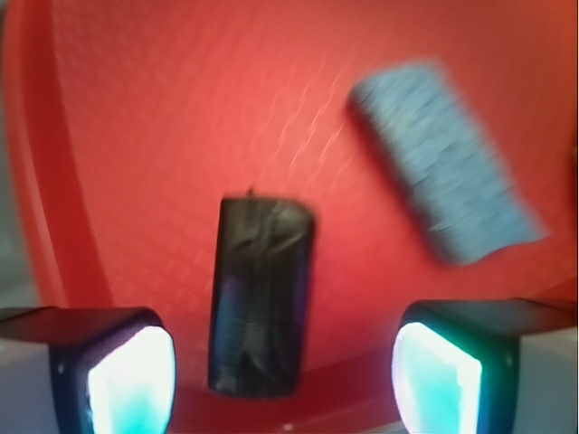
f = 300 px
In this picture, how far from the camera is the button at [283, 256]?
I don't see any button in this image.
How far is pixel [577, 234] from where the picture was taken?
4.2in
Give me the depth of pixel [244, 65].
4.5in
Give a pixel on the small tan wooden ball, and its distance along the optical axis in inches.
I can't find the small tan wooden ball in this picture.
